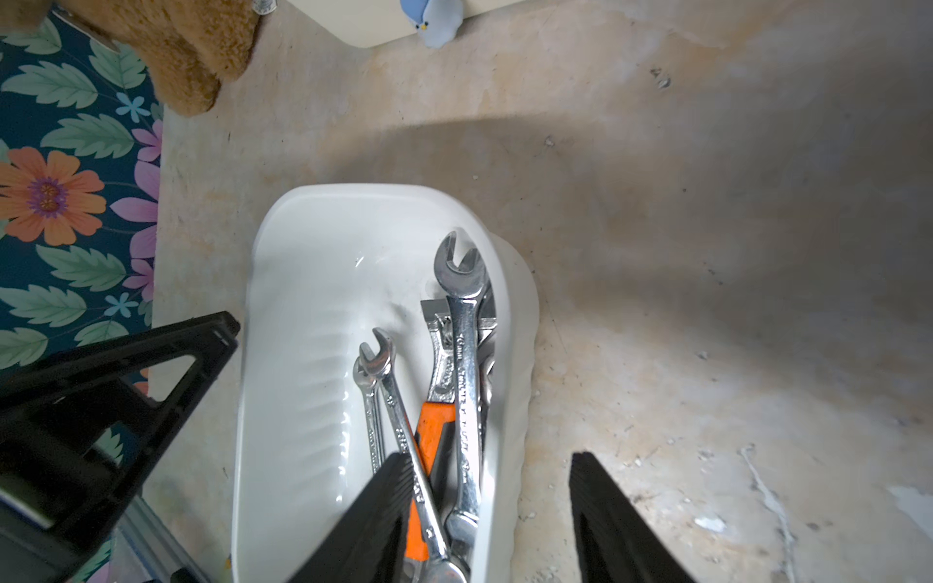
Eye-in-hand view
Query: How far left/right must the TCP travel to sit in line with the small wrench @ 364,381 in inches?
Result: Probably 2.7 in to the left.
Query: Forward distance along the gripper's axis, fingertips to the small wrench @ 364,381 in inches?
Result: Something like 3.8 in.
